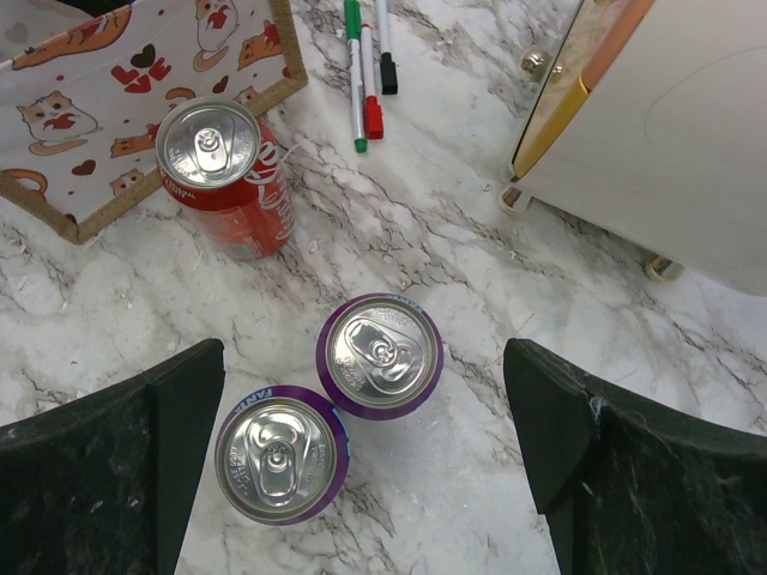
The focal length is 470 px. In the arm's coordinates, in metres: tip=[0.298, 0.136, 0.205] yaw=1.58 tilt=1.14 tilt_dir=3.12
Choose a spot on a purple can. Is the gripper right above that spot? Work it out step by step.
Purple can: pixel (379, 346)
Spot straight below the gripper: (358, 371)
Error right in the image: about 0.010 m
Error up in the image: about 0.012 m
Image right, in the arm's axes = (cos(yaw), sin(yaw)) = (cos(1.58), sin(1.58)) = (-0.009, 1.000)
Image up, in the arm's axes = (-sin(yaw), cos(yaw)) = (-1.000, -0.009)
Move = error right * image right + error up * image up = 0.010 * (-0.009, 1.000) + 0.012 * (-1.000, -0.009) = (-0.012, 0.010) m
New position = tip + move = (0.298, 0.136) + (-0.012, 0.010) = (0.286, 0.146) m
Length of the move = sqrt((-0.012)^2 + 0.010^2) = 0.016 m
Lined up (within 0.02 m)? 0.016 < 0.02, so yes
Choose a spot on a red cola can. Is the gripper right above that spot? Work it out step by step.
Red cola can: pixel (217, 155)
Spot straight below the gripper: (358, 371)
Error right in the image: about -0.073 m
Error up in the image: about 0.112 m
Image right, in the arm's axes = (cos(yaw), sin(yaw)) = (cos(1.58), sin(1.58)) = (-0.009, 1.000)
Image up, in the arm's axes = (-sin(yaw), cos(yaw)) = (-1.000, -0.009)
Move = error right * image right + error up * image up = -0.073 * (-0.009, 1.000) + 0.112 * (-1.000, -0.009) = (-0.111, -0.074) m
New position = tip + move = (0.298, 0.136) + (-0.111, -0.074) = (0.187, 0.062) m
Length of the move = sqrt((-0.111)^2 + (-0.074)^2) = 0.133 m
Lined up (within 0.02 m)? 0.133 >= 0.02, so no
